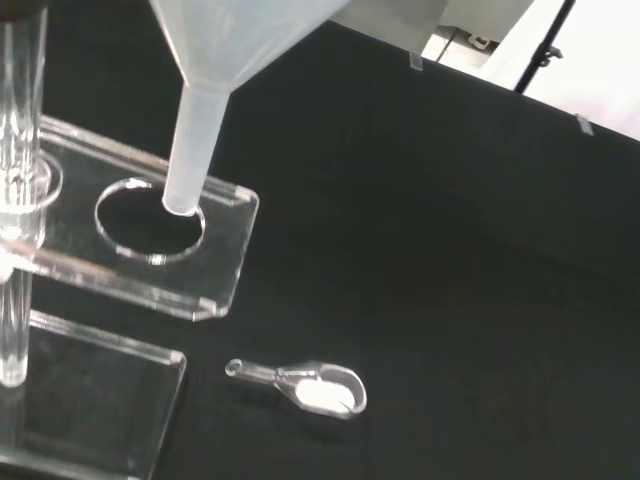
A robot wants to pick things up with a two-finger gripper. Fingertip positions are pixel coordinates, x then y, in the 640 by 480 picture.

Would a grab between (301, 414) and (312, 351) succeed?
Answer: Yes

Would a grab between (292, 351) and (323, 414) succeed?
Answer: No

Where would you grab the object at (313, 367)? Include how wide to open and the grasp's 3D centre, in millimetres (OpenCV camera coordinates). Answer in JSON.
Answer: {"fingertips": [[287, 409], [339, 357]], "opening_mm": 65, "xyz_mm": [-6, 106, 456]}

